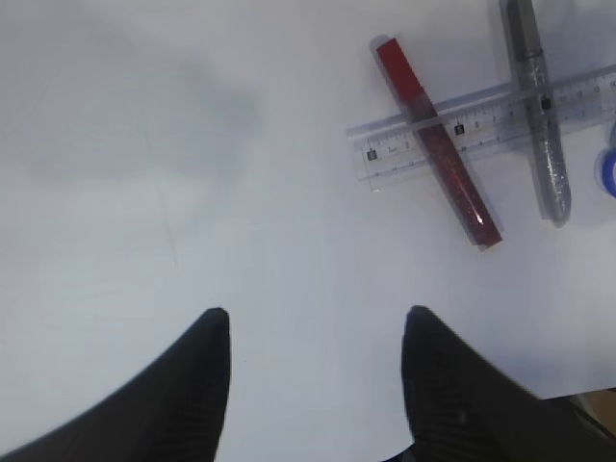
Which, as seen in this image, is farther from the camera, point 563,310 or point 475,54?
point 563,310

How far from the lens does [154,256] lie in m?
0.264

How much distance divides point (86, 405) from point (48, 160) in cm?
14.0

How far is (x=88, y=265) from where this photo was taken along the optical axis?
262 millimetres

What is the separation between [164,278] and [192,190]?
5.3 cm

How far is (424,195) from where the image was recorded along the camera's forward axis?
273 millimetres

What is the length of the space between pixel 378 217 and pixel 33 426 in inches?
9.09

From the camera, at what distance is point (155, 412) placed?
7.4 centimetres

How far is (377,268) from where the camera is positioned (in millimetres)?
277

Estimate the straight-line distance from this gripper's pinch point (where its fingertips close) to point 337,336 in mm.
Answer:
166

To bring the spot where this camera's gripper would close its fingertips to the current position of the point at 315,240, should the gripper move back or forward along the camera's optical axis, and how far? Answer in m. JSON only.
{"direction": "forward", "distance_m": 0.151}

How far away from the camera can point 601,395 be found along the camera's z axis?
0.999ft

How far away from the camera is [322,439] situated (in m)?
0.290

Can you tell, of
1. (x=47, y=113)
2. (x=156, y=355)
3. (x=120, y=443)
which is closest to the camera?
(x=120, y=443)

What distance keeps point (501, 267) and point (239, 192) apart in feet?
0.529

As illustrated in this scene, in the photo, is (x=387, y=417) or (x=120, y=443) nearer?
(x=120, y=443)

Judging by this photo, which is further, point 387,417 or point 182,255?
point 387,417

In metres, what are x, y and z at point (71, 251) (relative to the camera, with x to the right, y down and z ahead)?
(-0.129, 0.020, 0.260)

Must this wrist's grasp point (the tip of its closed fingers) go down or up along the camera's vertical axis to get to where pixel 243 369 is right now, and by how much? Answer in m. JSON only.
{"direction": "down", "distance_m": 0.058}

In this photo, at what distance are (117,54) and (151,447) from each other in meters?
0.229

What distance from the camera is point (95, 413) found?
0.074m

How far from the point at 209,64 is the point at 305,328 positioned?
158mm

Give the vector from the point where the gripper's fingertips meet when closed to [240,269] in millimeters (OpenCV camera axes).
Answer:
(-41, -1, 149)

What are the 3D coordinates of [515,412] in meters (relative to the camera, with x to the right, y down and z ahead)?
(0.032, 0.031, 0.074)

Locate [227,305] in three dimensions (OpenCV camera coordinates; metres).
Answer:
(-0.046, 0.052, 0.272)

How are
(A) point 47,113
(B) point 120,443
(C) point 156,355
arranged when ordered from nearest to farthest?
(B) point 120,443, (A) point 47,113, (C) point 156,355

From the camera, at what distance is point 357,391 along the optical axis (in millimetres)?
287
